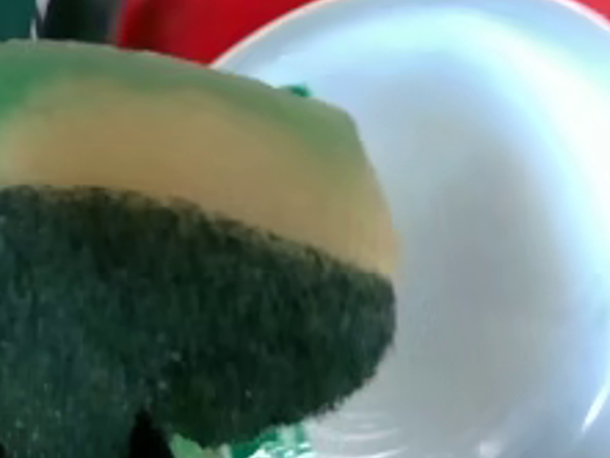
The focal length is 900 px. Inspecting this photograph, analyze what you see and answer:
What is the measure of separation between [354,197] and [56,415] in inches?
1.34

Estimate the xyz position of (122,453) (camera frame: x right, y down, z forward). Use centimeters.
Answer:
(-1.7, 2.0, 8.1)

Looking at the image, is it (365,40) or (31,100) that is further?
(365,40)

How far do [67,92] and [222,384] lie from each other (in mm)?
30

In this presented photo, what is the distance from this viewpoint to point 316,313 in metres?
0.083

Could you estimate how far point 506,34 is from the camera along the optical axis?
9.46 inches

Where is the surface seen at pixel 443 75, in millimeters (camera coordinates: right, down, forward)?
(34, -40, 245)

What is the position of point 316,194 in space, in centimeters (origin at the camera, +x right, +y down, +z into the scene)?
(0.1, -0.3, 8.5)

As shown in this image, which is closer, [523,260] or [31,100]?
[31,100]

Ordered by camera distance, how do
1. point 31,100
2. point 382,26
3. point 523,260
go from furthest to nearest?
point 523,260 > point 382,26 > point 31,100

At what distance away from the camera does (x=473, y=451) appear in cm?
28.8

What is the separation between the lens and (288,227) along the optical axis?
0.081 m

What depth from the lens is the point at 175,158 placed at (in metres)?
0.078

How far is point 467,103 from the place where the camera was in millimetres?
251

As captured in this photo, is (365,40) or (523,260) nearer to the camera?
(365,40)

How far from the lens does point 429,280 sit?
264 mm

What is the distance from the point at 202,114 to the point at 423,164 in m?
0.174

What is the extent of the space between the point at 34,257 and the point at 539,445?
0.803ft

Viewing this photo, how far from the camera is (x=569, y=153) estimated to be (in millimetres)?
267

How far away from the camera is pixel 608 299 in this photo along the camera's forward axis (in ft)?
0.948

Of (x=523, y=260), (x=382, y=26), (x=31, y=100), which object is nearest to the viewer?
(x=31, y=100)
